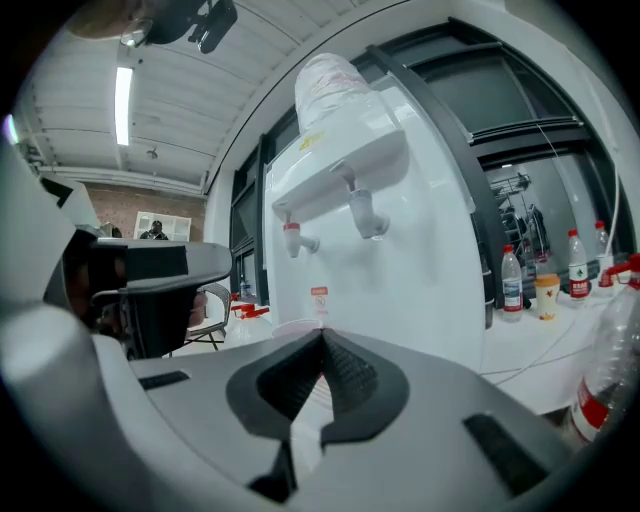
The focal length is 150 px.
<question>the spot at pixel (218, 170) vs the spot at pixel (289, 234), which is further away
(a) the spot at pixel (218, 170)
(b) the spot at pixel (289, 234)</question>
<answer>a</answer>
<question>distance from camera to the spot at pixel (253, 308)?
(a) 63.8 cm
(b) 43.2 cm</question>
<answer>a</answer>
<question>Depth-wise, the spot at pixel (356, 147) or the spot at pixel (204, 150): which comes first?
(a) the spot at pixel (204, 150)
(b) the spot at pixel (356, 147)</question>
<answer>b</answer>
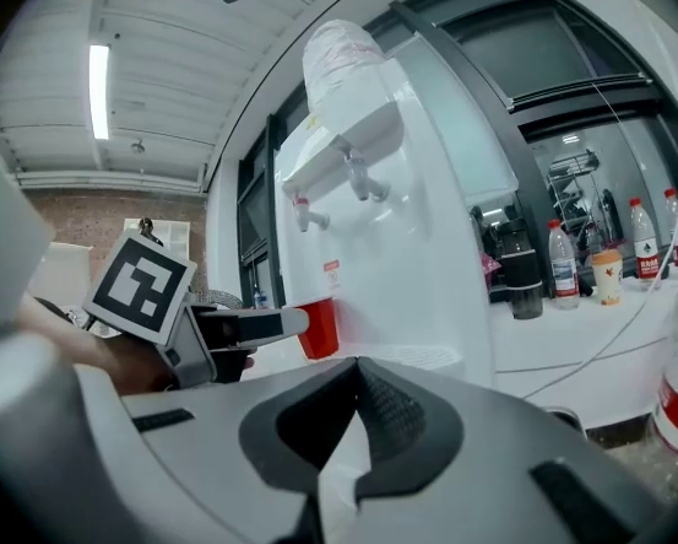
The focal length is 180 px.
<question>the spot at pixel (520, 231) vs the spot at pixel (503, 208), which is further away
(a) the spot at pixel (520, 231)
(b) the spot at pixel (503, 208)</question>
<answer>b</answer>
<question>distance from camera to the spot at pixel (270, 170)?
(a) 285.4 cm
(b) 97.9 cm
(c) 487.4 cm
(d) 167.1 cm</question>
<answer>d</answer>
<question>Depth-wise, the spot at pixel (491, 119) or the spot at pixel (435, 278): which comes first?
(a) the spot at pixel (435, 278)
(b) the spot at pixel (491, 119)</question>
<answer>a</answer>
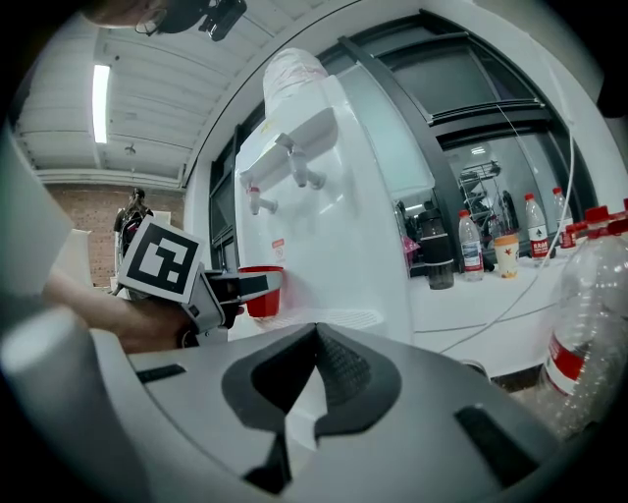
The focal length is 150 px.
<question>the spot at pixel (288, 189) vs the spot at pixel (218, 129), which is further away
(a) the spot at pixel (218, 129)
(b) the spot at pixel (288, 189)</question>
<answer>a</answer>
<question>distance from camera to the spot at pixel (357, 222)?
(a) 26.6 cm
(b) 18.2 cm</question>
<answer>b</answer>
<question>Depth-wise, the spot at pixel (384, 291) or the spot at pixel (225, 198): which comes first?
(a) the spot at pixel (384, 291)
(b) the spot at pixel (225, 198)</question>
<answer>a</answer>
